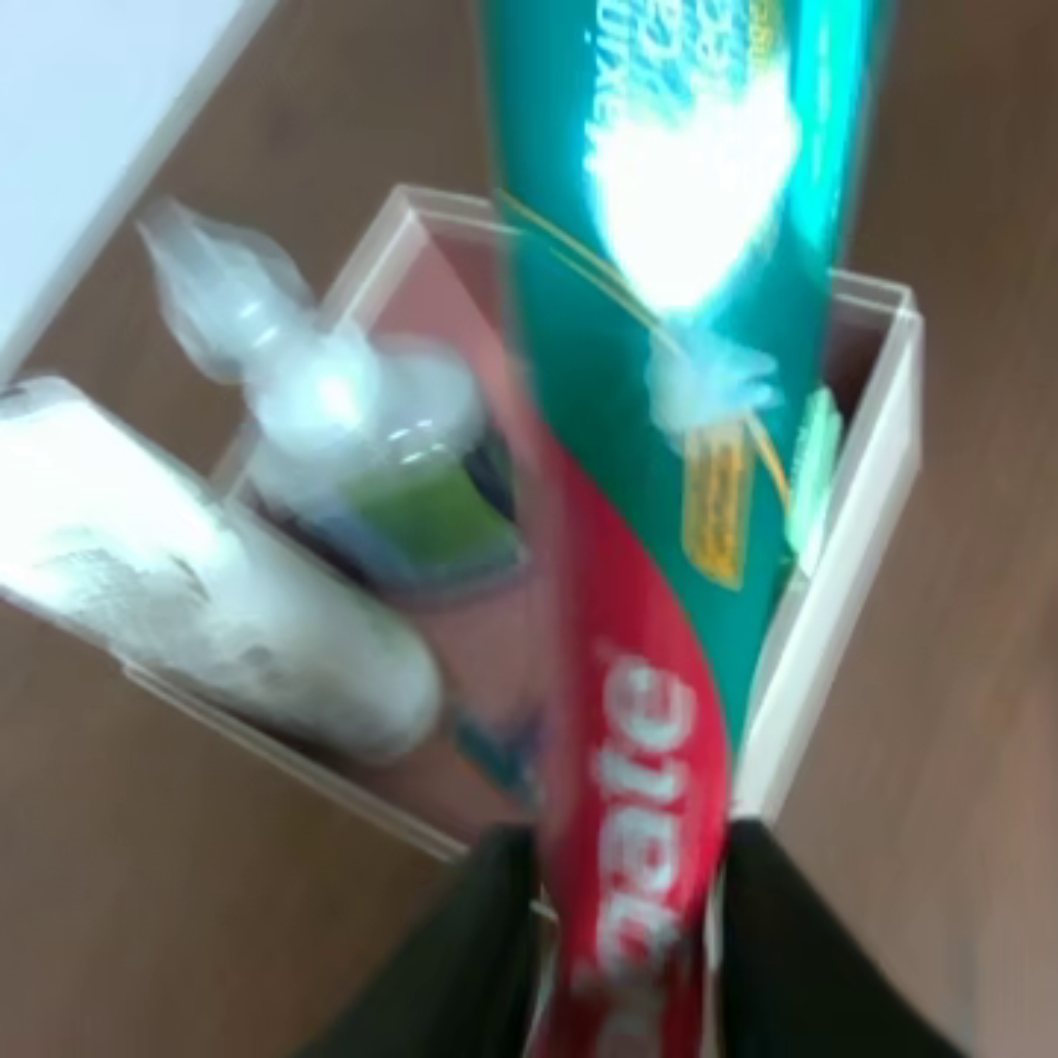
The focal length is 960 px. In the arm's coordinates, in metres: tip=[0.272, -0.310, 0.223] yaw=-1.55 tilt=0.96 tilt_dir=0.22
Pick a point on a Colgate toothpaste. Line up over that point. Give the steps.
Colgate toothpaste: at (677, 116)
Spot straight below the gripper: (594, 868)
Gap right in the image: about 0.020 m
Gap up in the image: about 0.039 m
Image right, in the arm's axes = (cos(yaw), sin(yaw)) = (cos(-1.55), sin(-1.55)) = (0.021, -1.000)
Image up, in the arm's axes = (-sin(yaw), cos(yaw)) = (1.000, 0.021)
Move = gap right * image right + gap up * image up = 0.020 * (0.021, -1.000) + 0.039 * (1.000, 0.021) = (0.039, -0.019) m
New position = tip + move = (0.272, -0.310) + (0.039, -0.019) = (0.311, -0.329) m
Length of the move = sqrt(0.039^2 + (-0.019)^2) = 0.043 m
Lined up before moving (within 0.02 m)? 0.043 >= 0.02, so no
